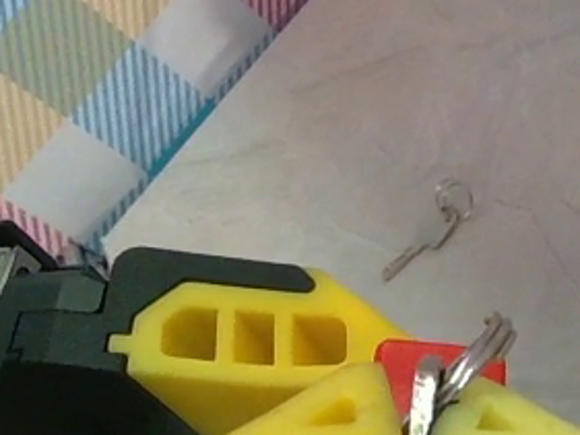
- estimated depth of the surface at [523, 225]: 15.1 inches
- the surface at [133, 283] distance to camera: 6.5 inches
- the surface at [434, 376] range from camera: 3.5 inches
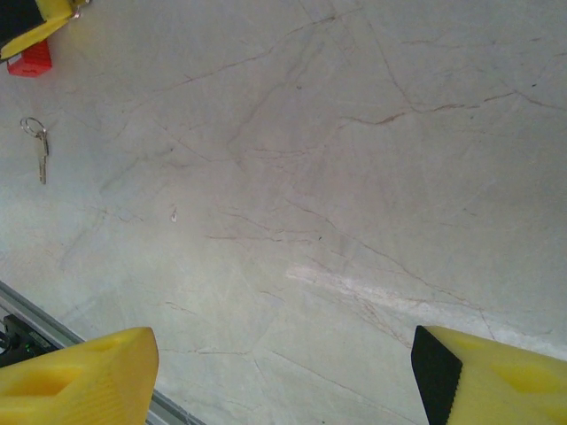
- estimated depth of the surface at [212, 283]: 9.2 inches
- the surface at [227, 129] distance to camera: 8.0 inches
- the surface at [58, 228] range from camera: 13.8 inches
